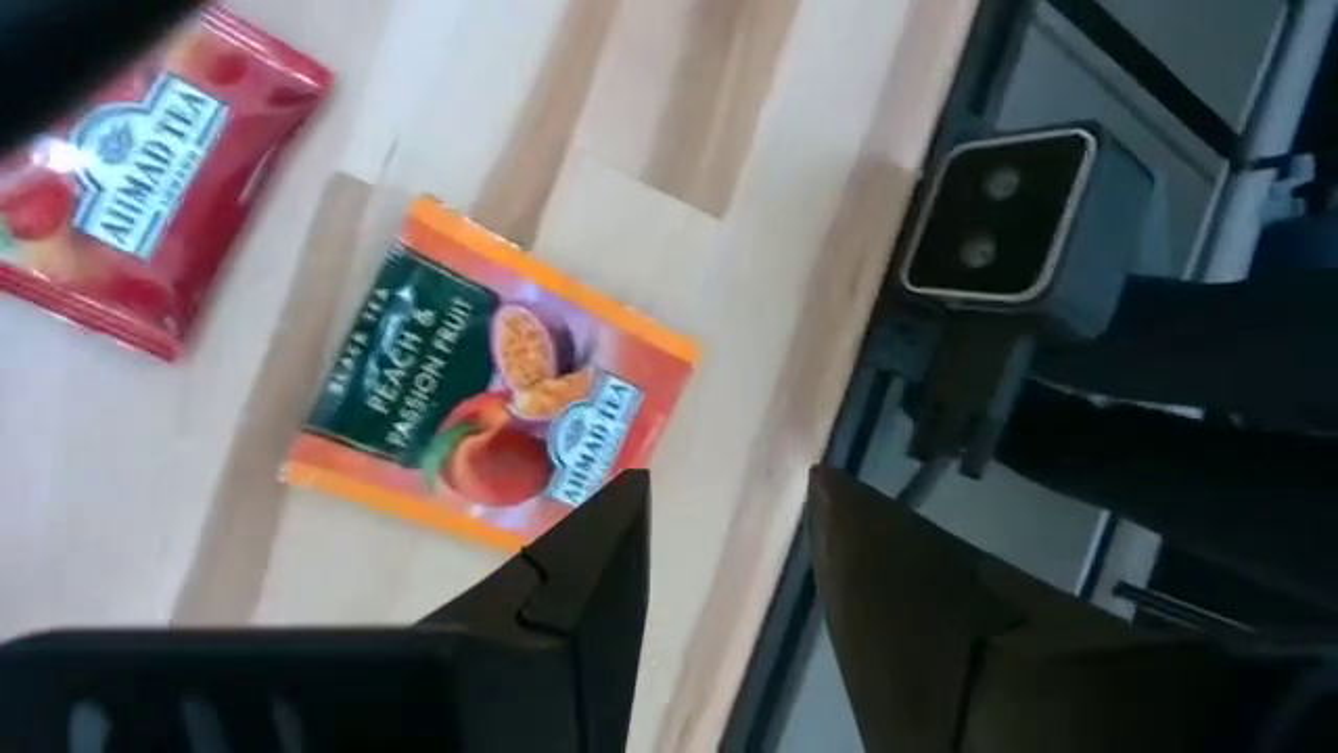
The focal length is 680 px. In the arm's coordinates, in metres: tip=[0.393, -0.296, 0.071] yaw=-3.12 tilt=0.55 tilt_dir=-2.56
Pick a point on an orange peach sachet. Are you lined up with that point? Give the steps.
Orange peach sachet: pixel (488, 381)
Going straight down, the gripper lands at: (594, 444)
Error right in the image ≈ -0.026 m
Error up in the image ≈ 0.017 m
Image right, in the arm's axes = (cos(yaw), sin(yaw)) = (cos(-3.12), sin(-3.12)) = (-1.000, -0.022)
Image up, in the arm's axes = (-sin(yaw), cos(yaw)) = (0.022, -1.000)
Move = error right · image right + error up · image up = -0.026 · (-1.000, -0.022) + 0.017 · (0.022, -1.000) = (0.026, -0.016) m
New position = tip + move = (0.393, -0.296) + (0.026, -0.016) = (0.419, -0.312) m
Length of the move = √(0.026² + (-0.016)²) = 0.031 m
Lined up (within 0.02 m)? 0.031 ≥ 0.02, so no
